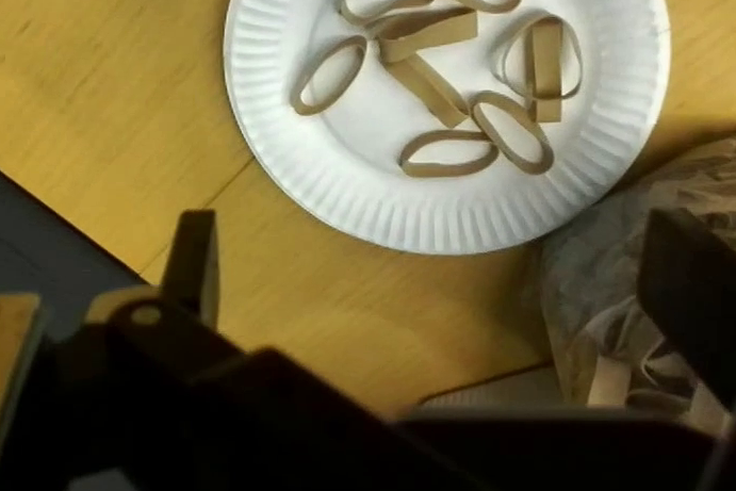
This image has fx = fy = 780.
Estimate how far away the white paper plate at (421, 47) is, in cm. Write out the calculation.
Real size: about 22.7 cm
Opposite edges: (227, 23), (667, 78)
Apparent size = sqrt((667 - 227)^2 + (78 - 23)^2) = 443 px
Distance from the camera = focal length * real size / apparent size = 780 * 22.7 / 443 = 40.0 cm
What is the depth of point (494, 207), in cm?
44.6
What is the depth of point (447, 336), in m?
0.512
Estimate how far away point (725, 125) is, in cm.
40.1
